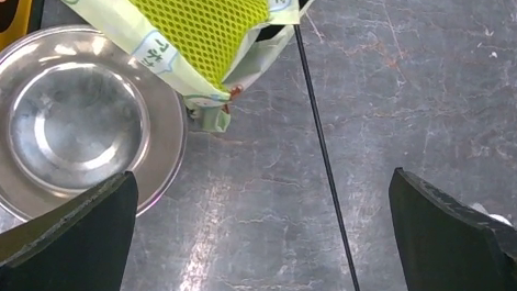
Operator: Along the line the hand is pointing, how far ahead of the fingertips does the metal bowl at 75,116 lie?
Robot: Roughly 145 millimeters.
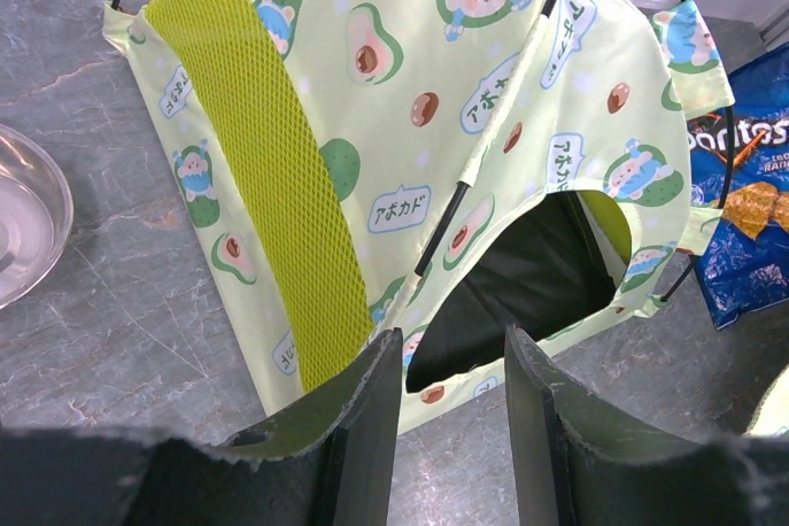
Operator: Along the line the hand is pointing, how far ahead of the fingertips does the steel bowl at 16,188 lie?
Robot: Roughly 176 millimeters.
